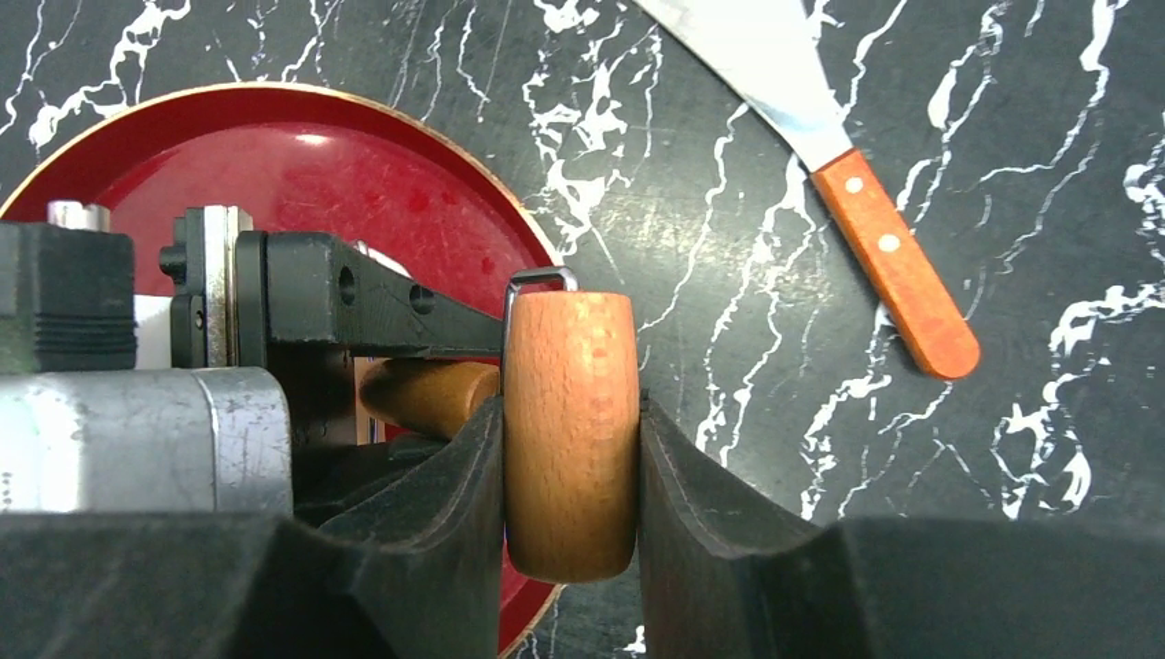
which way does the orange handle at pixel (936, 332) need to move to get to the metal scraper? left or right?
Left.
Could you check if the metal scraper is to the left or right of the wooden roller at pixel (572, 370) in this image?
Right.
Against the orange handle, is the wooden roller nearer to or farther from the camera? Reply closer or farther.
Closer.
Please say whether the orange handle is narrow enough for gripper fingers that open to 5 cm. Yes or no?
Yes.
